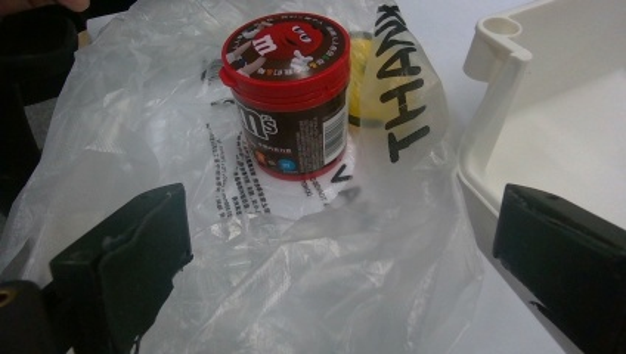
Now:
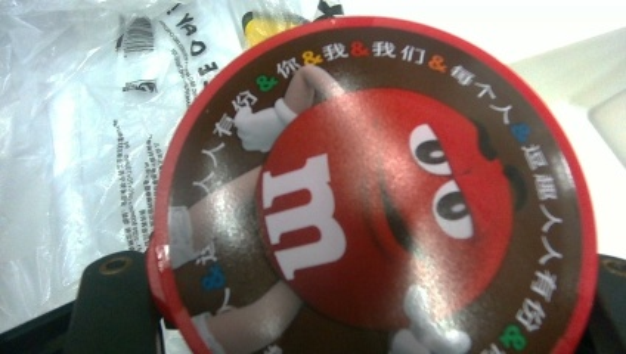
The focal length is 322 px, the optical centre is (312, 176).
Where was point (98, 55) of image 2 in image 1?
[187, 83]
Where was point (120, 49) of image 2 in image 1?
[205, 79]
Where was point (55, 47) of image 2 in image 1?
[153, 82]
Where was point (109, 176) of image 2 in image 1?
[205, 165]
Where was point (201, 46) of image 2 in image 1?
hidden
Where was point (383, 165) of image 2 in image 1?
out of view
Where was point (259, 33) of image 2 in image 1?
hidden
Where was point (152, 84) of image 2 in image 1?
[233, 101]
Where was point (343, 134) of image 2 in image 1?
out of view
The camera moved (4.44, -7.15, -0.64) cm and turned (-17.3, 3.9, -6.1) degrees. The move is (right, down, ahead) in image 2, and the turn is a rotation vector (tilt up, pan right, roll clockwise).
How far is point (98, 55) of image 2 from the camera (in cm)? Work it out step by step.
In image 1: (187, 83)
Lens distortion: small
With the camera's turn undone = (187, 83) rotated by (17.3, -3.9, 6.1) degrees = (157, -59)
Shift in y = -59 - 55 = -114 px
Pixels from centre = -59 - 176 = -235 px
Depth = (focal length * move down - pixels from centre * move ahead) / shift = (322 * (-7.15) - (-235) * (-0.64)) / (-114) = (-2302.3 - 150.4) / (-114) = -2452.7 / (-114) = 21.5 cm
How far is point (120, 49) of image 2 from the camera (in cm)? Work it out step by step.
In image 1: (205, 79)
Lens distortion: small
With the camera's turn undone = (205, 79) rotated by (17.3, -3.9, 6.1) degrees = (179, -62)
Shift in y = -62 - 49 = -111 px
Pixels from centre = -62 - 176 = -238 px
Depth = (focal length * move down - pixels from centre * move ahead) / shift = (322 * (-7.15) - (-238) * (-0.64)) / (-111) = (-2302.3 - 152.32) / (-111) = -2454.62 / (-111) = 22.1 cm
